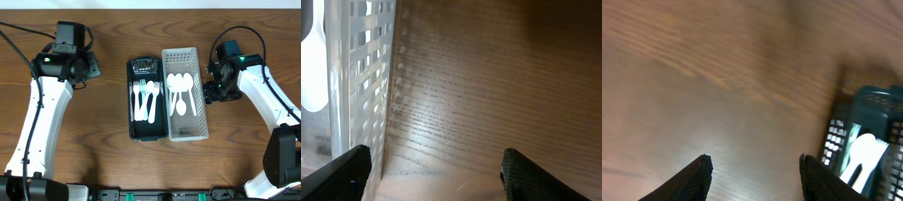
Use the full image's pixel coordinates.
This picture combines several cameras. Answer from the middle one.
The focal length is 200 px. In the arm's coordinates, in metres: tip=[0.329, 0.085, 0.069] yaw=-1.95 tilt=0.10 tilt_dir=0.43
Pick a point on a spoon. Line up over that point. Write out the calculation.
Spoon: pixel (310, 65)
Where the gripper would land: (442, 96)
Gap right in the image: about -0.113 m
Gap up in the image: about 0.025 m
Image right, in the arm's axes = (cos(yaw), sin(yaw)) = (cos(-1.95), sin(-1.95)) = (-0.370, -0.929)
Image up, in the arm's axes = (-sin(yaw), cos(yaw)) = (0.929, -0.370)
Move = gap right * image right + gap up * image up = -0.113 * (-0.370, -0.929) + 0.025 * (0.929, -0.370) = (0.065, 0.096) m
Goal = tip + move = (0.329, 0.085) + (0.065, 0.096) = (0.394, 0.181) m
Length of the move = sqrt(0.065^2 + 0.096^2) = 0.116 m
Lined up already (within 0.02 m)? 0.116 >= 0.02, so no
